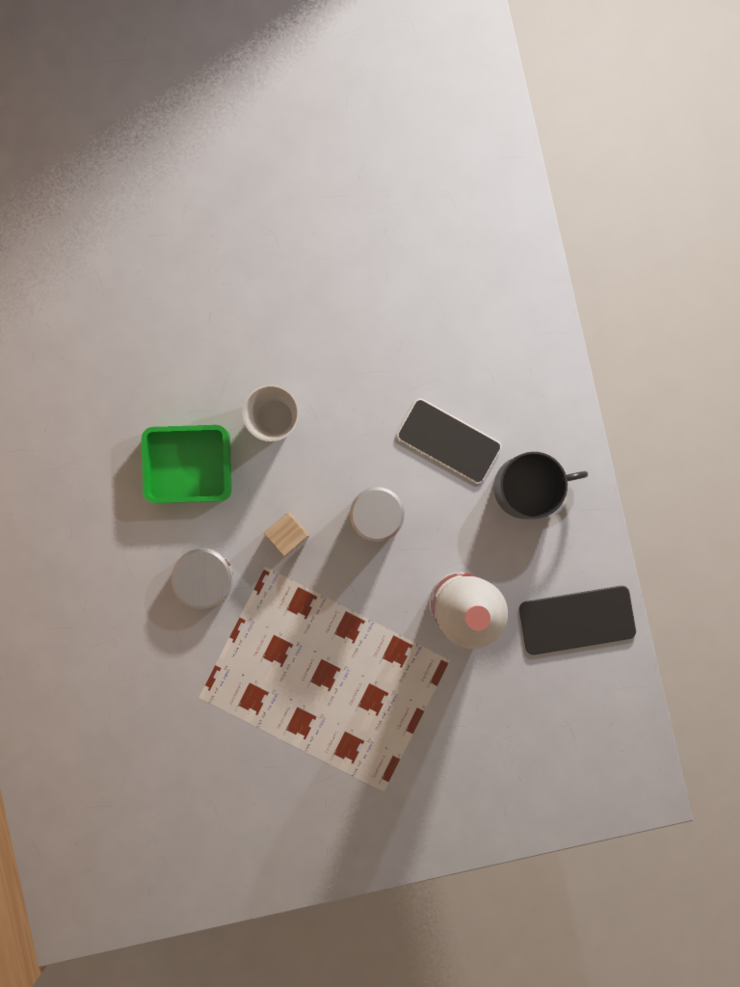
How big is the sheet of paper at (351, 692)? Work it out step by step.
Real span ≈ 29.5 cm
Endpoints: (232, 632), (416, 725)
Span in pixels = √((416 − 232)² + (725 − 632)²) = 206 px
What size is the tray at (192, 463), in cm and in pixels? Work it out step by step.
Real span ≈ 12.5 cm
Endpoints: (142, 465), (230, 462)
Span in pixels = √((230 − 142)² + (465 − 462)²) = 88 px
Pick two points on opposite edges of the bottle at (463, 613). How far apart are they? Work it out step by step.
Real span ≈ 8.4 cm
Endpoints: (444, 633), (492, 585)
Span in pixels = √((492 − 444)² + (633 − 585)²) = 68 px
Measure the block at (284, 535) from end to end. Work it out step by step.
Real span ≈ 4.6 cm
Endpoints: (274, 545), (298, 523)
Span in pixels = √((298 − 274)² + (545 − 523)²) = 33 px
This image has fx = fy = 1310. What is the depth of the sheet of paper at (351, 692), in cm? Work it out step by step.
Depth = focal length × real span / span in pixels = 1310 × 29.5 / 206 = 187.6 cm
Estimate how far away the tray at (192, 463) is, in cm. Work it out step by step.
Depth = focal length × real span / span in pixels = 1310 × 12.5 / 88 = 186.1 cm
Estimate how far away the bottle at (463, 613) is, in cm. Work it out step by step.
Depth = focal length × real span / span in pixels = 1310 × 8.4 / 68 = 161.8 cm
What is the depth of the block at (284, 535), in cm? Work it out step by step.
Depth = focal length × real span / span in pixels = 1310 × 4.6 / 33 = 182.6 cm
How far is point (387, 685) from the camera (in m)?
1.868
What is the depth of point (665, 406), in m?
2.517
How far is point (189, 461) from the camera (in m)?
1.873
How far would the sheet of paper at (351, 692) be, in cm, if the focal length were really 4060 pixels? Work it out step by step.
Depth = focal length × real span / span in pixels = 4060 × 29.5 / 206 = 581.4 cm
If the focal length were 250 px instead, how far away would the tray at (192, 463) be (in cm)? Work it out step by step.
Depth = focal length × real span / span in pixels = 250 × 12.5 / 88 = 35.5 cm
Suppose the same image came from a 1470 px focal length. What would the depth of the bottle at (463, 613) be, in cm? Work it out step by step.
Depth = focal length × real span / span in pixels = 1470 × 8.4 / 68 = 181.6 cm
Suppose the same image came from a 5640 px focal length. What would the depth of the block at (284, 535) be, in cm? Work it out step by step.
Depth = focal length × real span / span in pixels = 5640 × 4.6 / 33 = 786.2 cm
